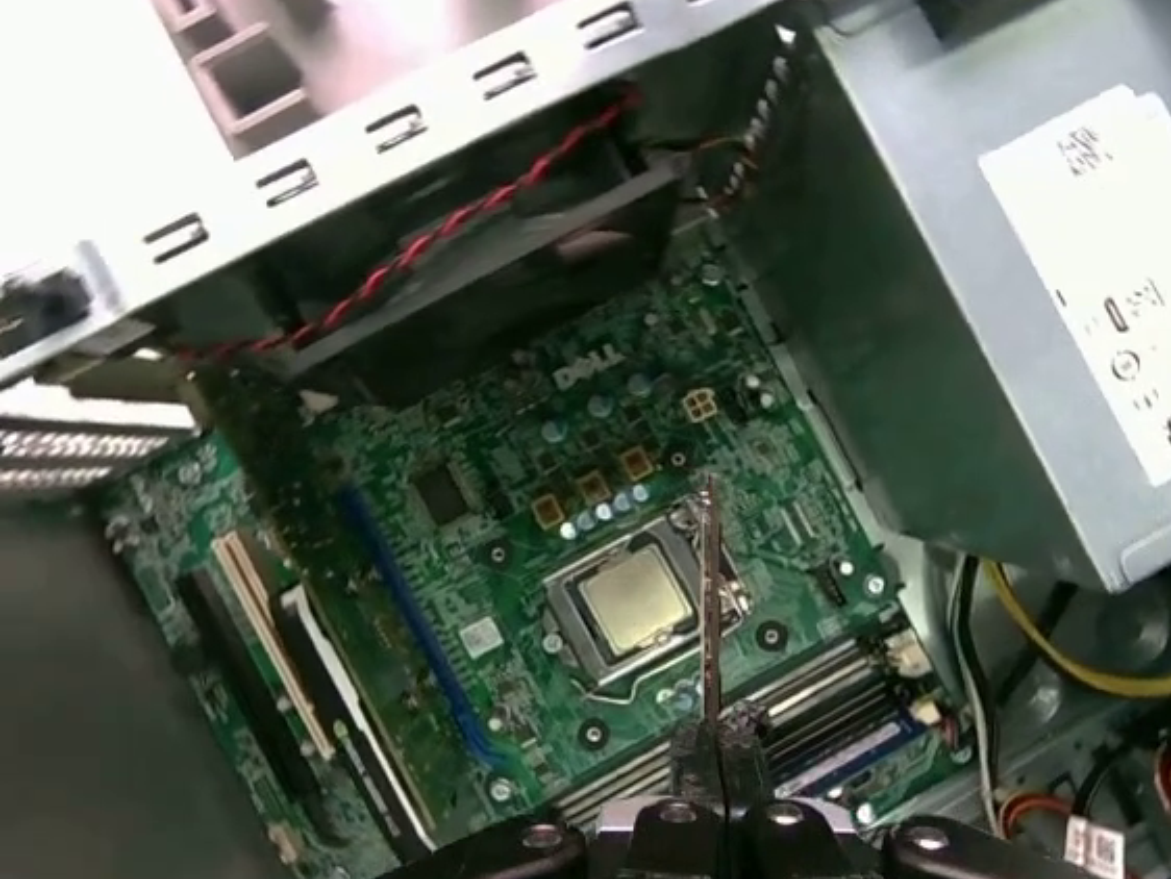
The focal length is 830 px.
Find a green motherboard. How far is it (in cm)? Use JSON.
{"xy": [474, 559], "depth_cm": 30.4}
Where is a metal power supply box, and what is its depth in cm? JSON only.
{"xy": [1038, 244], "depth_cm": 17.3}
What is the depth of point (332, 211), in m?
0.150
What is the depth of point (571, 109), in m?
0.162
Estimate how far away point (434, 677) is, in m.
0.280
